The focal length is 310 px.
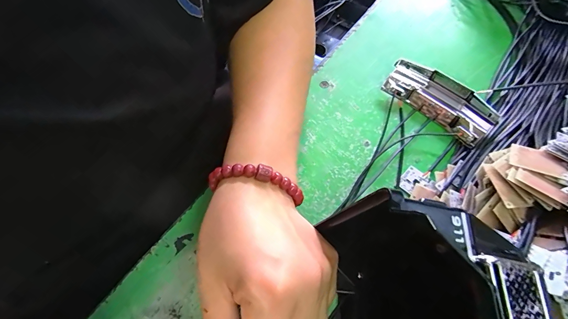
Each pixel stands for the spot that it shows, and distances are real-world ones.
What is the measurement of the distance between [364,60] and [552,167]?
0.631 feet

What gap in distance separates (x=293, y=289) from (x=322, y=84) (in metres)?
0.222

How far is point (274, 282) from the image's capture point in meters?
0.146

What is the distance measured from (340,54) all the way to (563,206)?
0.231 meters

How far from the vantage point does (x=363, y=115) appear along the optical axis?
11.64 inches

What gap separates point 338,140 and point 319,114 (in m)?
0.035

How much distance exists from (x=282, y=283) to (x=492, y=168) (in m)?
0.162

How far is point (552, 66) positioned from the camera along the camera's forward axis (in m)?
0.296

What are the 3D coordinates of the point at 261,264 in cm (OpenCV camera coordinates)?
(-1.1, 5.2, 15.2)

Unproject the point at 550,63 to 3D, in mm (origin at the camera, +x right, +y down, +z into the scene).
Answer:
(255, -92, 297)

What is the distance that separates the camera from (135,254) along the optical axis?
0.286 metres

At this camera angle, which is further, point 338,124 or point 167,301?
point 338,124

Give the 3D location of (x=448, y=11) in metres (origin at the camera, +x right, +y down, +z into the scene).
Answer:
(0.192, -0.173, 0.362)

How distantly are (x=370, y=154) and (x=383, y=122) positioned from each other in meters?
0.038

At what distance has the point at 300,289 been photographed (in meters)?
0.150

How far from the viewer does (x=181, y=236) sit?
0.252 meters

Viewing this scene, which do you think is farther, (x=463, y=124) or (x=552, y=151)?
(x=463, y=124)

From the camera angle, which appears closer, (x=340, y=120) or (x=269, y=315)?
(x=269, y=315)

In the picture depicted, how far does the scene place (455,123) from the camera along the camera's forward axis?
10.77 inches

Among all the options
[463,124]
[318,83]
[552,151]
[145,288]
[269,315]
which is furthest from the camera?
[318,83]

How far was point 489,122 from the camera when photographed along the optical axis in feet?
0.843

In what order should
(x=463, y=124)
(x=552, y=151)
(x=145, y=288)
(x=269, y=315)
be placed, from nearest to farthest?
(x=269, y=315)
(x=552, y=151)
(x=145, y=288)
(x=463, y=124)

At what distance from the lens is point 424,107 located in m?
0.289
